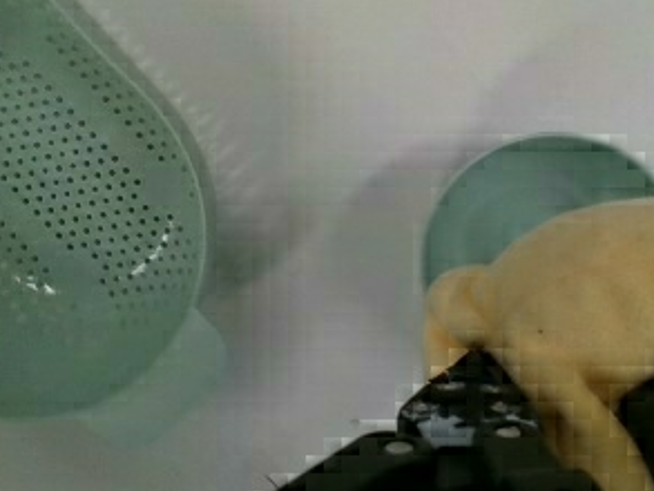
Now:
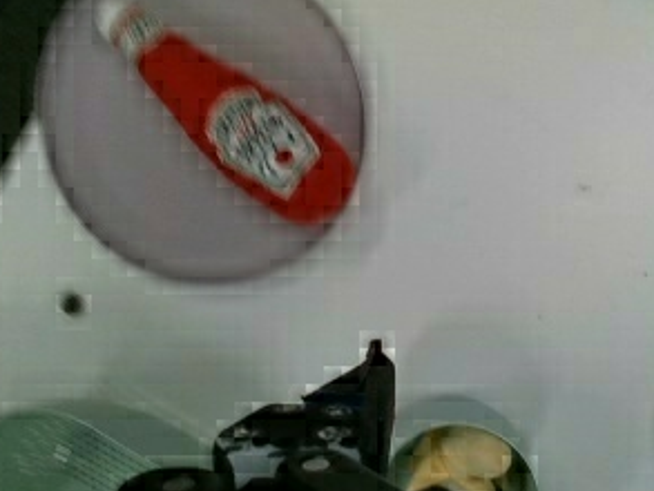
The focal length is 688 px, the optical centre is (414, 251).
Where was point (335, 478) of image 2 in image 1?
on the gripper
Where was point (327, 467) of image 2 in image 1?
on the gripper
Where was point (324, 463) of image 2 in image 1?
on the gripper
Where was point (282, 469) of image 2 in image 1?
on the gripper
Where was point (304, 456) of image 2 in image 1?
on the gripper
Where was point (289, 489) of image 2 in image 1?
on the gripper
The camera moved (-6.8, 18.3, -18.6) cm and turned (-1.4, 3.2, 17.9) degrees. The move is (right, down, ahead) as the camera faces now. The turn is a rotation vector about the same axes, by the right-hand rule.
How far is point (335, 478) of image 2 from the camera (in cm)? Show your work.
In image 1: it moves with the camera, so can't triangulate
Depth by eye ≈ 9.8 cm
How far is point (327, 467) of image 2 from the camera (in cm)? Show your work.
In image 1: it moves with the camera, so can't triangulate
Depth by eye ≈ 10.1 cm
